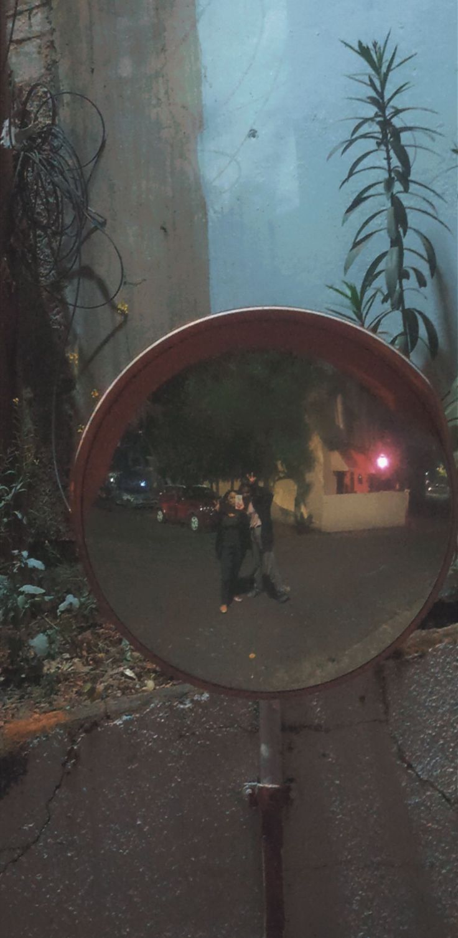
- Can you tell how far point x=264, y=470 is from the camera? Reply in plain English.
- Along the camera's viewing axis, point x=264, y=470 is 1.0 m out.
- Tell me how far into the scene point x=8, y=66 sits, measured from the camera. Reply in plain English.
- Point x=8, y=66 is at a depth of 2.4 m.
- Range to the tall plant? Reply in plain English.
- The camera's distance to the tall plant comes out to 2.0 m.
- Give the depth of point x=43, y=402 relative to the camera. Reply in plain English.
- Point x=43, y=402 sits 2.3 m from the camera.
- Not the pixel distance, the real one: how far is the tall plant located at x=389, y=205 from point x=264, y=470? Reply in plain English.
- The segment joining the tall plant located at x=389, y=205 and point x=264, y=470 has a length of 1.2 m.
- Estimate how far from the lens point x=46, y=4 is. Reply in plain English.
- In camera coordinates, point x=46, y=4 has a depth of 2.4 m.
